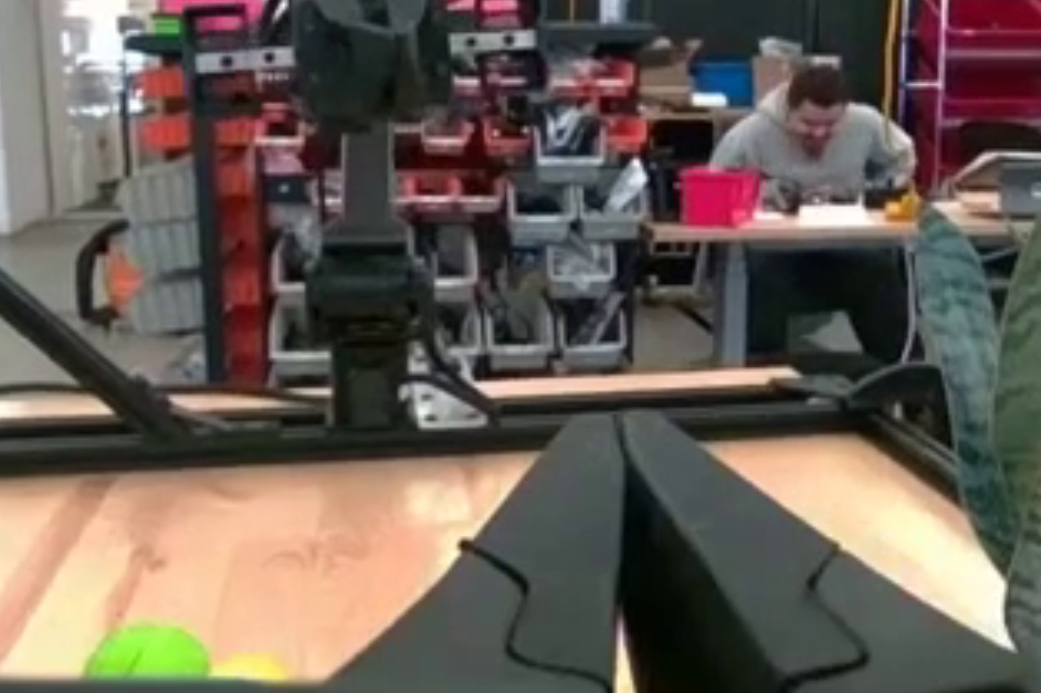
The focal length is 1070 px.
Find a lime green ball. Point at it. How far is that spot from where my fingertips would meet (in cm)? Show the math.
Where the fingertips would meet: pixel (609, 455), depth ≈ 10.9 cm
Lime green ball: pixel (150, 651), depth ≈ 43.7 cm
Ahead = object depth − fingertip depth = 43.7 − 10.9 = 32.8 cm
Right of the fingertips ≈ -15.7 cm
Down from the fingertips ≈ 13.7 cm
Straight-line distance = √(ahead² + right² + down²) = √(32.8² + (-15.7)² + 13.7²) = 38.9 cm
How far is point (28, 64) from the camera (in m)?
5.353
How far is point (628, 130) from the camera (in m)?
2.770
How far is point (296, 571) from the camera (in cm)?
60.5
